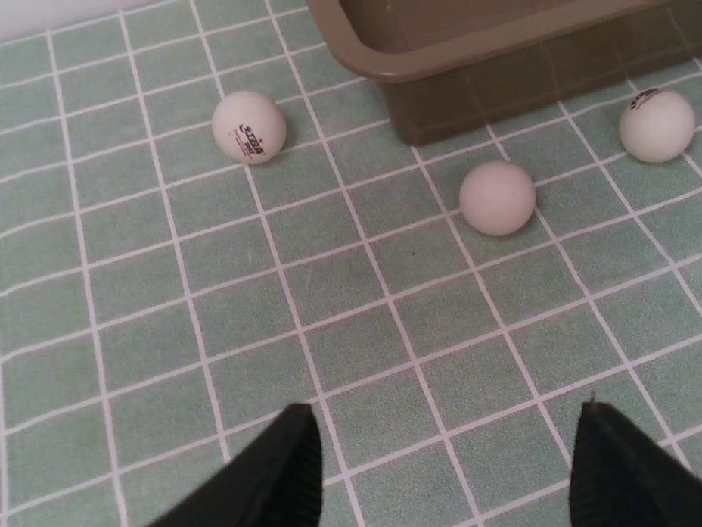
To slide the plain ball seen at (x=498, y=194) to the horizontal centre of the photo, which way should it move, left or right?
left
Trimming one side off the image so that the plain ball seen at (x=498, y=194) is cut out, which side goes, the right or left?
right
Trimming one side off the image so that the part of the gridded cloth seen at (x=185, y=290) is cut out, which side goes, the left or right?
left
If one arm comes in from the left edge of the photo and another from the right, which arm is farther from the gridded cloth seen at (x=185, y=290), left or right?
right
